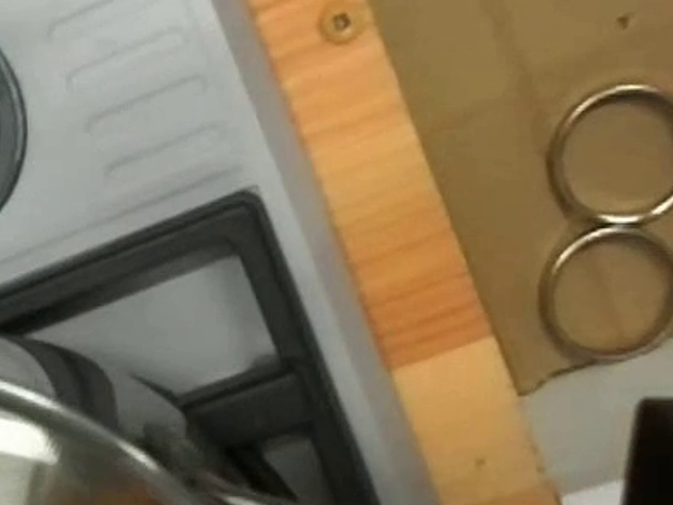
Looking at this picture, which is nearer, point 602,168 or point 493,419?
point 493,419

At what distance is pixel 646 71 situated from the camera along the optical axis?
0.337m

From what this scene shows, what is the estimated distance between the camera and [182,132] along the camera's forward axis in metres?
0.237

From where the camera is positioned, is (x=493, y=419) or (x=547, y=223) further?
(x=547, y=223)

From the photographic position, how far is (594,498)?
256mm

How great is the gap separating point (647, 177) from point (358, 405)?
0.133 m

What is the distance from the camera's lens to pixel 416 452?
0.250 meters

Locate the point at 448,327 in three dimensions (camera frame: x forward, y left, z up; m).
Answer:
(0.253, -0.021, -0.015)

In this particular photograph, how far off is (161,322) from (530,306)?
13.3 cm

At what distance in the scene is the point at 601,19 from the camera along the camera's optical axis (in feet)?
1.098

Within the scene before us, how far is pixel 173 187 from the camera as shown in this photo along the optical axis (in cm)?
23.8

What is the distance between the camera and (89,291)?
0.770ft

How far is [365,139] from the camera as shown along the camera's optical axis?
0.250 m

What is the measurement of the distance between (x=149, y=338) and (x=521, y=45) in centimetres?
14.1

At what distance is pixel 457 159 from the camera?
0.338m

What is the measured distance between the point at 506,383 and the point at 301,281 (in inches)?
1.79

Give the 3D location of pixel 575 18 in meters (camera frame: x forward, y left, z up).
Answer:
(0.335, -0.056, 0.057)

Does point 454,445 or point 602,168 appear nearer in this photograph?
point 454,445

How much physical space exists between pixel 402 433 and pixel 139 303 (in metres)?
0.056

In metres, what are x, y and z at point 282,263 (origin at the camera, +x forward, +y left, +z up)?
(0.235, 0.010, -0.002)

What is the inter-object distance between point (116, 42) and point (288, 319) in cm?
6.0
